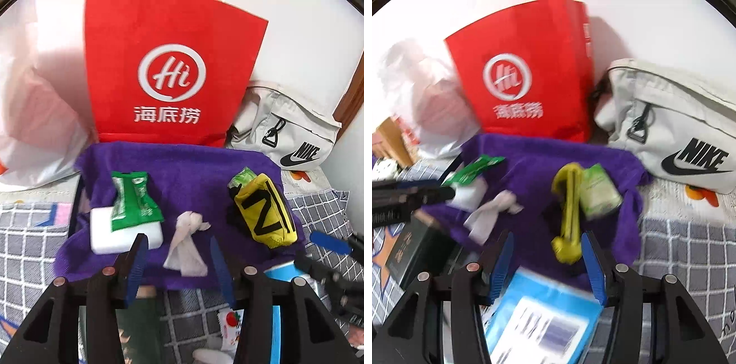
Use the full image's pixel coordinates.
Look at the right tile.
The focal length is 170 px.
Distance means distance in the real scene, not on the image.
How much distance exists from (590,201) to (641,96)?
0.167 meters

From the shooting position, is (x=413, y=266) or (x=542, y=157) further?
(x=542, y=157)

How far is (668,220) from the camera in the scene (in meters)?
0.207

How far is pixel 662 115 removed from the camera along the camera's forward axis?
7.64 inches

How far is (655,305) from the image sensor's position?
0.185ft

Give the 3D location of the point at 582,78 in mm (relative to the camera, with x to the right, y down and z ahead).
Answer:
(43, -154, 221)

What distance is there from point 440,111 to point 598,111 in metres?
0.317

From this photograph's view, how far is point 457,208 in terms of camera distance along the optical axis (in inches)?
10.13

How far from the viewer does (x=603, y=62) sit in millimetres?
267

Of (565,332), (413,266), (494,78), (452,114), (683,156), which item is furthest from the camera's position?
(452,114)

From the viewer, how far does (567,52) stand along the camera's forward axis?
0.180 metres

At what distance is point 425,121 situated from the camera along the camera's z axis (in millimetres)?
266

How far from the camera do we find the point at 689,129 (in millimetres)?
178

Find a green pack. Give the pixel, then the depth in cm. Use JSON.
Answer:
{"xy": [597, 187], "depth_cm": 22.4}

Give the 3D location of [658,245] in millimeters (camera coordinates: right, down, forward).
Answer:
(140, 81, 187)

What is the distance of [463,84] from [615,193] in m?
0.332

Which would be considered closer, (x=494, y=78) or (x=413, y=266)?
(x=413, y=266)

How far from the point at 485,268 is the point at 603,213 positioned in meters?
0.174
